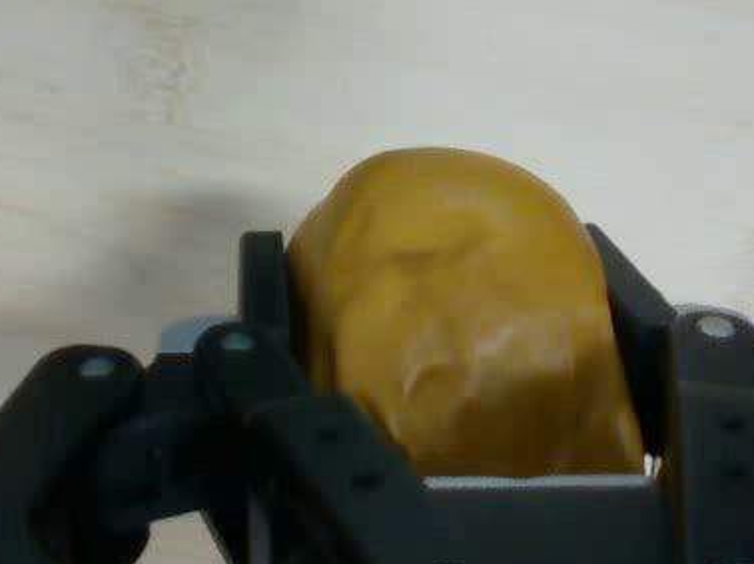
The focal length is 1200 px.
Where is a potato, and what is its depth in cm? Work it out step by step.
Location: (467, 309)
Opposite edges: (305, 344), (607, 296)
Apparent size = √((607 - 305)² + (344 - 296)²) = 306 px
True size ≈ 4.0 cm
Depth = focal length · true size / apparent size = 1200 · 4.0 / 306 = 15.7 cm
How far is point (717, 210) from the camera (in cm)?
25.3
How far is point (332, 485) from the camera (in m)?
0.108
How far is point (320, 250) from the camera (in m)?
0.171
